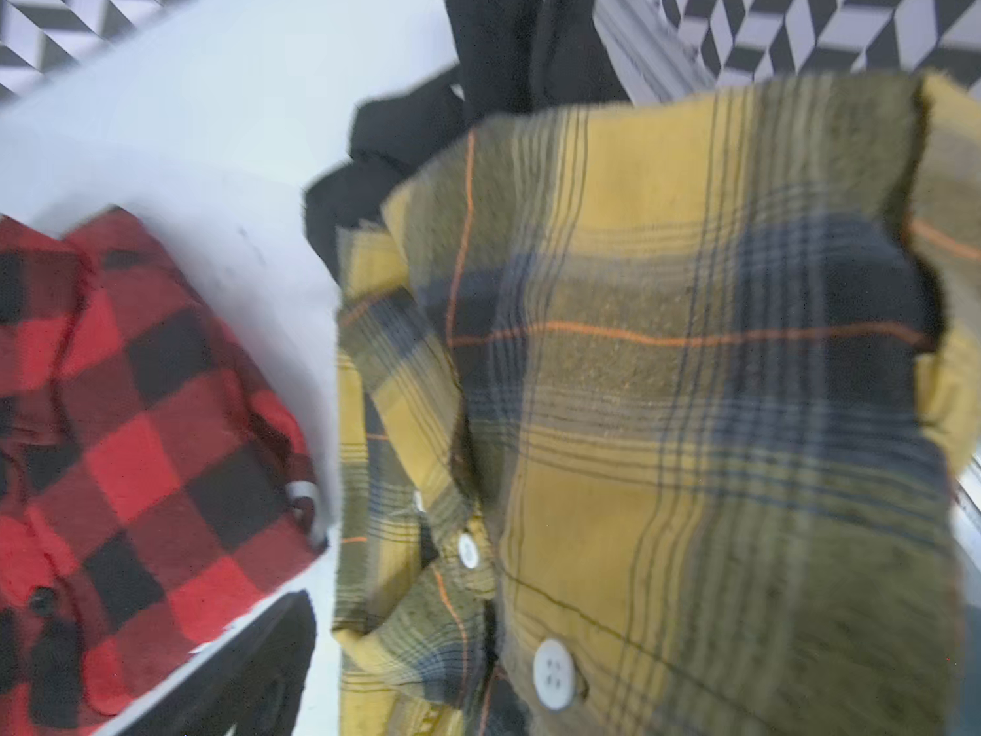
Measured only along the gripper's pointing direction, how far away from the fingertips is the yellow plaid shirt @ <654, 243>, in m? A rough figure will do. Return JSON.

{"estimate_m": 0.04}

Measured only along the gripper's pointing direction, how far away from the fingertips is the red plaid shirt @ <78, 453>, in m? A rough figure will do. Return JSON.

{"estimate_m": 0.10}

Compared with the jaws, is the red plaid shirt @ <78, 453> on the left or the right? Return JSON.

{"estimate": "left"}

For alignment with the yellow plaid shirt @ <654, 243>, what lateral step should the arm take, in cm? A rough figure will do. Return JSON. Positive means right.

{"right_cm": 4}

